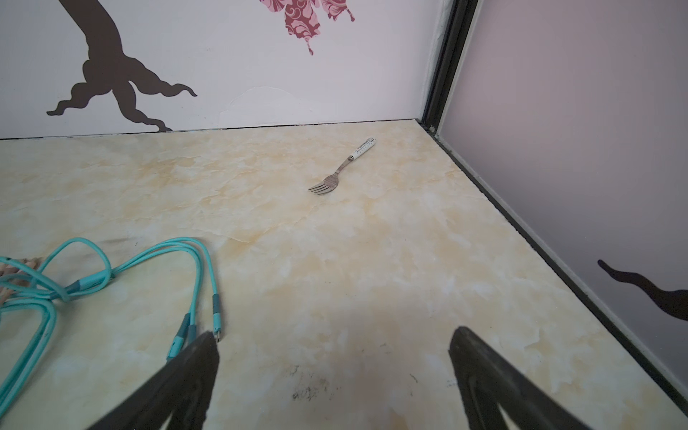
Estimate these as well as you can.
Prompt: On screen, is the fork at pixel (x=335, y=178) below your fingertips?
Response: No

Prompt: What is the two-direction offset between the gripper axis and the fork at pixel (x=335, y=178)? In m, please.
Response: Right 0.006 m, down 0.038 m

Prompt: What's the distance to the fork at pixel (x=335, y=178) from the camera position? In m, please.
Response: 0.349 m

